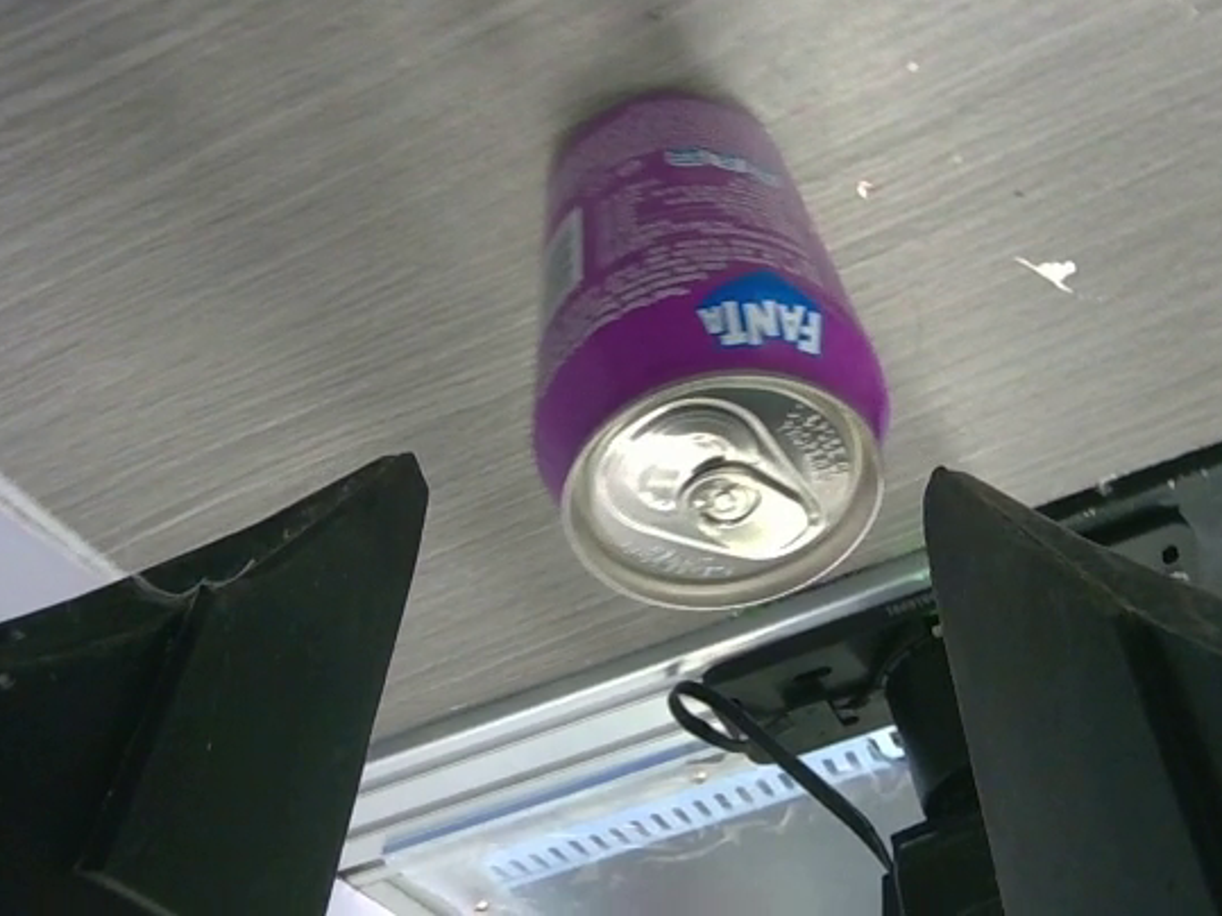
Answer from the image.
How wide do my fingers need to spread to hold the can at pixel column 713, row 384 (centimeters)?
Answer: approximately 5.9 centimeters
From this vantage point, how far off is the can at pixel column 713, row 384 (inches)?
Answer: approximately 5.4 inches
